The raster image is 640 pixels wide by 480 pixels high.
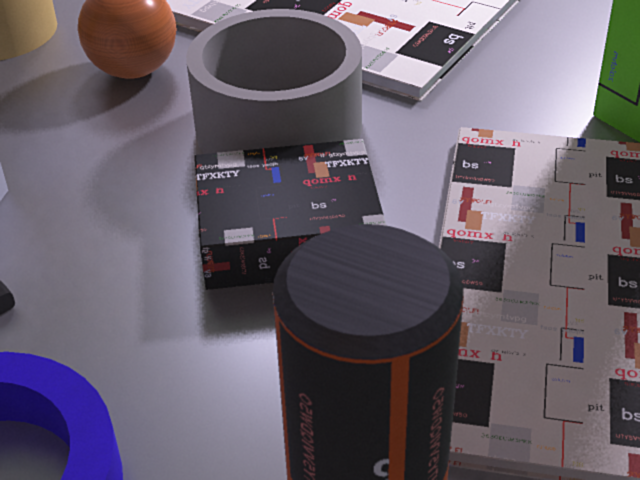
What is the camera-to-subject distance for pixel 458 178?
1.709ft

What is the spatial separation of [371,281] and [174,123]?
1.054 feet

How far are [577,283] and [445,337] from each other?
0.202 metres

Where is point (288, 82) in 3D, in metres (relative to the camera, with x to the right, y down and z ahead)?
(-0.018, -0.091, 0.600)

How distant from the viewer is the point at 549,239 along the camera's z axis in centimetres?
48.4

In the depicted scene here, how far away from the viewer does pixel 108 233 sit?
1.673 feet

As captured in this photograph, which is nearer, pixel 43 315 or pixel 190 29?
pixel 43 315

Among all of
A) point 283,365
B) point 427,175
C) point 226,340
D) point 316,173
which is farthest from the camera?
point 427,175

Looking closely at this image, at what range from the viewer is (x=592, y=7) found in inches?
26.31

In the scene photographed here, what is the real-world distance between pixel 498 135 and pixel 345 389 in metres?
0.300

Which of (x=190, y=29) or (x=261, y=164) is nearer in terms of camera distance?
(x=261, y=164)

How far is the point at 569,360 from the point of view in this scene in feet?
1.400

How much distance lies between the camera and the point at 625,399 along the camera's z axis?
0.410 metres

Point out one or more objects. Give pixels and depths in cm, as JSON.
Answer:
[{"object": "ball", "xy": [127, 35], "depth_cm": 57.9}]

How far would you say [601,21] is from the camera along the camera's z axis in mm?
654

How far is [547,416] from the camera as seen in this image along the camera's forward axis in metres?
0.405

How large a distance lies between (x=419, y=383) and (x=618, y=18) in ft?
1.049

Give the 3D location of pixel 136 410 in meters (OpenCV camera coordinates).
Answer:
(-0.075, 0.070, 0.425)
